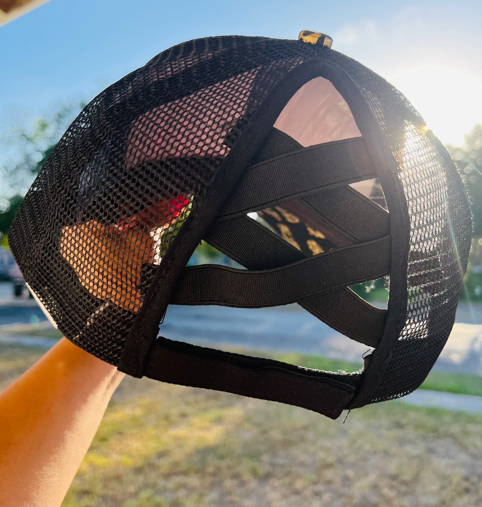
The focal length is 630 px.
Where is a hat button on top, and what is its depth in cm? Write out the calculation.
Position in the image: (315, 38)
Edges: (299, 34), (333, 42)
Span in the image = √((333 − 299)² + (42 − 34)²) = 35 px
Real span ≈ 1.5 cm
Distance from the camera = focal length × real span ÷ span in the image = 630 × 1.5 ÷ 35 = 27.0 cm
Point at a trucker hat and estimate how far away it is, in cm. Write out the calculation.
Position in the image: (261, 208)
Edges: (26, 197), (467, 236)
Span in the image = √((467 − 26)² + (236 − 197)²) = 443 px
Real span ≈ 18.4 cm
Distance from the camera = focal length × real span ÷ span in the image = 630 × 18.4 ÷ 443 = 26.2 cm
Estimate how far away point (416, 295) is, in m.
0.270
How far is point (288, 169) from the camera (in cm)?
24.7
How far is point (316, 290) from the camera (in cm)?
25.4
